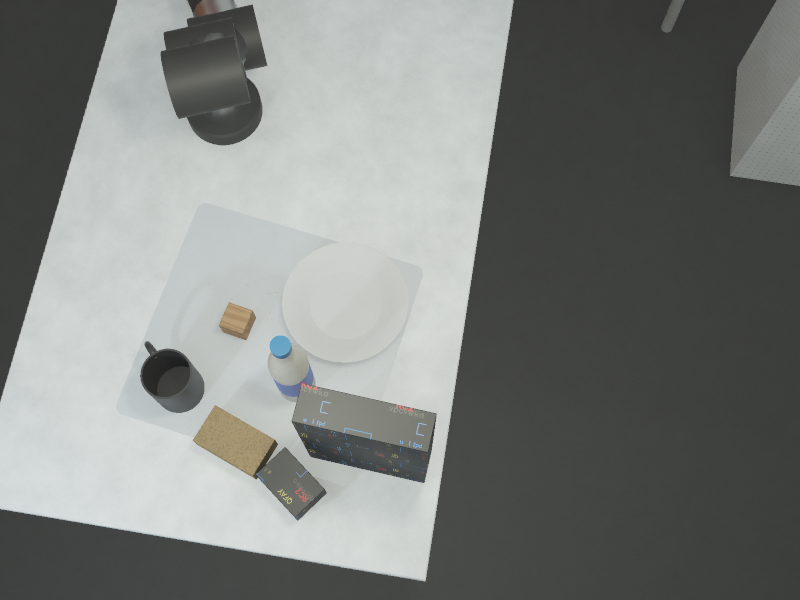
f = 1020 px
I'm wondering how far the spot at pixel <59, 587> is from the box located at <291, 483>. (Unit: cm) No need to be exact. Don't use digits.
eighty-eight centimetres
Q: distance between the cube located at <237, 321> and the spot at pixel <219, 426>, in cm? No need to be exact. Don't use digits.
seventeen centimetres
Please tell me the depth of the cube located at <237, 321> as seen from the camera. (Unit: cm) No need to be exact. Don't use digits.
one hundred sixty-three centimetres
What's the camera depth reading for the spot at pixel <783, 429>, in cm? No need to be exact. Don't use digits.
two hundred twenty-four centimetres
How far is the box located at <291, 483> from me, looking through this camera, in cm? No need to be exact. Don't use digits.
one hundred fifty-five centimetres
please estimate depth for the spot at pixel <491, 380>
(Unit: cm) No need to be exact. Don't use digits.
two hundred twenty-eight centimetres
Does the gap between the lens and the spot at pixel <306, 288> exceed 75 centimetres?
yes
